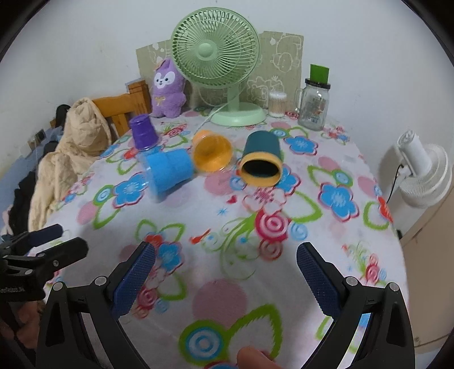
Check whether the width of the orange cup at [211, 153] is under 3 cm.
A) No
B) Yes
A

